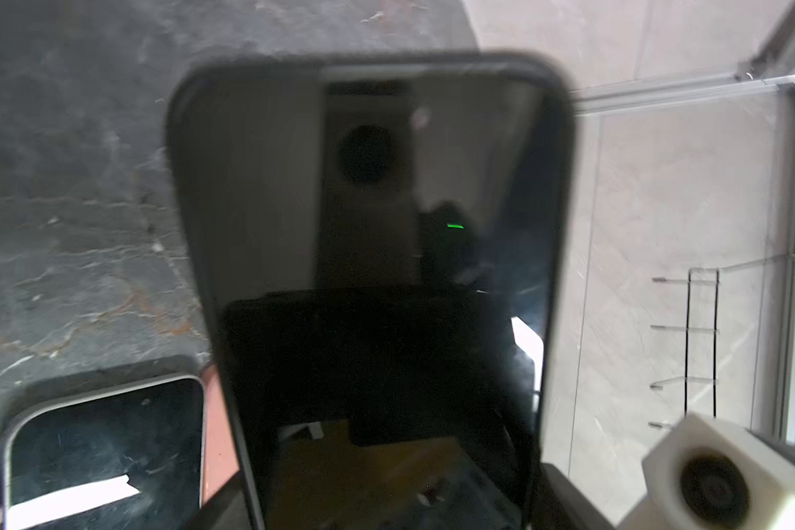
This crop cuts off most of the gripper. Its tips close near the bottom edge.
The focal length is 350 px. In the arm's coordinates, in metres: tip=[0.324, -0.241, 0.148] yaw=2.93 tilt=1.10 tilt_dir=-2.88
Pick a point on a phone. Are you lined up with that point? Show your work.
Phone: pixel (103, 453)
Going straight down, the gripper lands at: (143, 405)
Gap right in the picture ≈ -0.014 m
Gap up in the picture ≈ -0.015 m
Picture right, in the arm's axes = (cos(yaw), sin(yaw)) = (cos(2.93), sin(2.93)) = (-0.978, 0.210)
Picture up, in the arm's axes = (-sin(yaw), cos(yaw)) = (-0.210, -0.978)
Move = gap right × picture right + gap up × picture up = -0.014 × (-0.978, 0.210) + (-0.015) × (-0.210, -0.978) = (0.017, 0.012) m
Goal = tip + move = (0.324, -0.241) + (0.017, 0.012) = (0.341, -0.229) m
Length of the move = √(0.017² + 0.012²) = 0.021 m
Lined up (within 0.02 m)? 0.021 ≥ 0.02, so no
